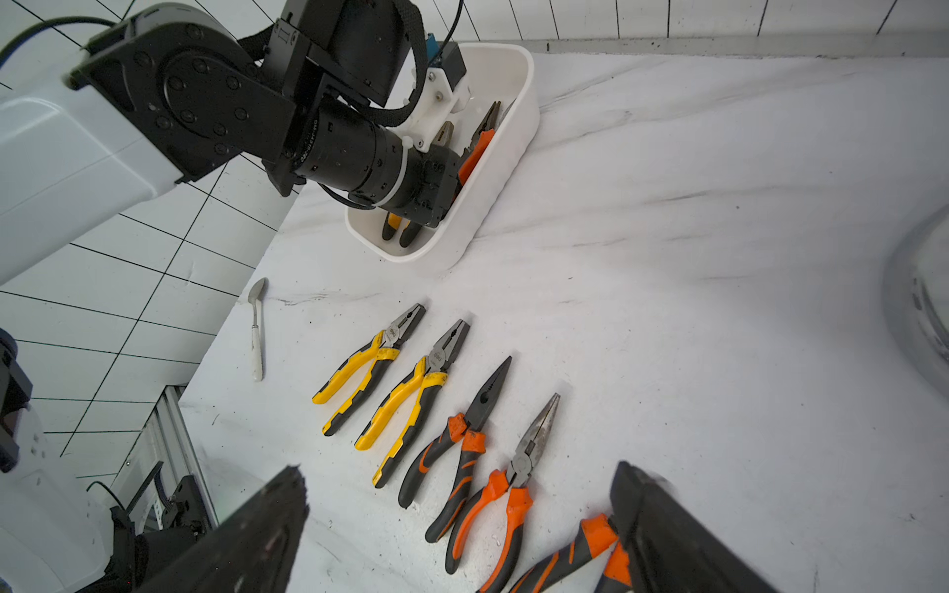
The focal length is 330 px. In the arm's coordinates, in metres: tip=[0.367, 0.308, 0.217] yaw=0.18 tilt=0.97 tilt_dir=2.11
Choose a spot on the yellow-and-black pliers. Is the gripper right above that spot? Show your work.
Yellow-and-black pliers: pixel (380, 351)
Spot straight below the gripper: (580, 468)
Error right in the picture: about -0.199 m
Error up in the picture: about 0.107 m
Picture right, in the arm's axes = (cos(yaw), sin(yaw)) = (cos(0.18), sin(0.18)) = (0.984, 0.179)
Picture up, in the arm's axes = (-sin(yaw), cos(yaw)) = (-0.179, 0.984)
Move = error right * picture right + error up * picture up = -0.199 * (0.984, 0.179) + 0.107 * (-0.179, 0.984) = (-0.215, 0.070) m
New position = tip + move = (0.367, 0.308) + (-0.215, 0.070) = (0.152, 0.378) m
Length of the move = sqrt((-0.215)^2 + 0.070^2) = 0.226 m
Lined up (within 0.02 m)? 0.226 >= 0.02, so no
